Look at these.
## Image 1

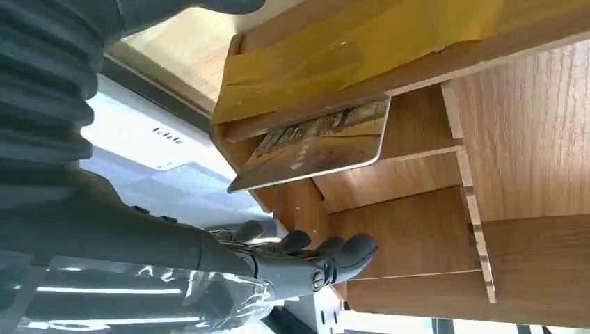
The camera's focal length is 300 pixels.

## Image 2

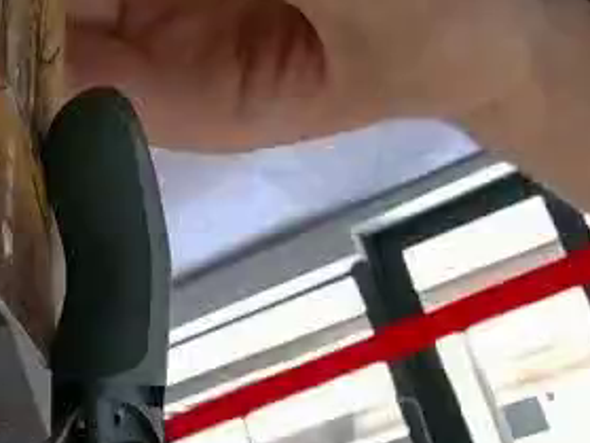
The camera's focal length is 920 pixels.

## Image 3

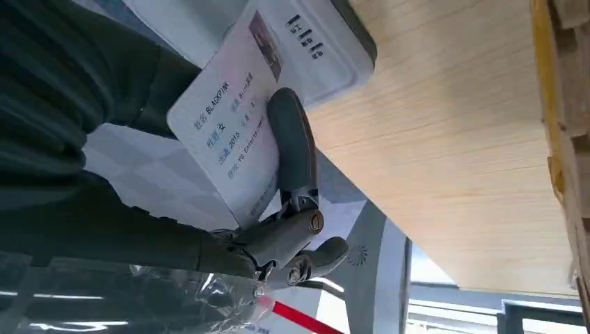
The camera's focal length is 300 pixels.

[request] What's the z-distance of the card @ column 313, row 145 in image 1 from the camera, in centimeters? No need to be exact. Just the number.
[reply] 10
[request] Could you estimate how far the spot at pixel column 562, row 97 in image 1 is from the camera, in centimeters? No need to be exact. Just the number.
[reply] 13
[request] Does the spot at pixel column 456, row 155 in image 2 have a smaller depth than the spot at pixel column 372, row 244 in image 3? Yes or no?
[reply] no
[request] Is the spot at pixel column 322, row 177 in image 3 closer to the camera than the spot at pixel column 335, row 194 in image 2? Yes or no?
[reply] yes
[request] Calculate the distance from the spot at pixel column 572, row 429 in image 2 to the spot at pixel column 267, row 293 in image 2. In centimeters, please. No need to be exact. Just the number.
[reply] 112
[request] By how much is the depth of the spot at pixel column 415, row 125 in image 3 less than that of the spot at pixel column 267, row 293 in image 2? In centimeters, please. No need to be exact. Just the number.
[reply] 325
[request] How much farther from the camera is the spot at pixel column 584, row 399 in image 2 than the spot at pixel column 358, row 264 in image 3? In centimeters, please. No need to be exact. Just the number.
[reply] 212
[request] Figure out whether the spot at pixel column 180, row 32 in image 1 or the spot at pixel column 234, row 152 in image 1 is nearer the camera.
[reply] spot at pixel column 234, row 152 in image 1
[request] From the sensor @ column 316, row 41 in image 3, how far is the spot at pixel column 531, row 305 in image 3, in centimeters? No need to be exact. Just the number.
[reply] 345
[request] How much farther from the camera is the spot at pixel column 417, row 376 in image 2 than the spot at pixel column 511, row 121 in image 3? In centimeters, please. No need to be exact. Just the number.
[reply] 314
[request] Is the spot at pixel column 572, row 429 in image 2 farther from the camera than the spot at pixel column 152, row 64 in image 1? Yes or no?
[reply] yes
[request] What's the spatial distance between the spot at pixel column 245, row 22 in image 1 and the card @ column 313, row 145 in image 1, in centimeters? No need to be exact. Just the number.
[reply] 10
